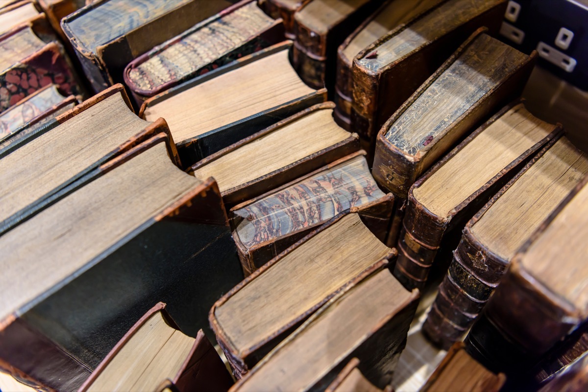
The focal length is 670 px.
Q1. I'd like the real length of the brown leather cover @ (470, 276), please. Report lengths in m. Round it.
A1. Estimated 0.19 metres.

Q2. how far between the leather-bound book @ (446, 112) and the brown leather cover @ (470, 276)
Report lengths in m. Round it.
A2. 0.13 metres or so.

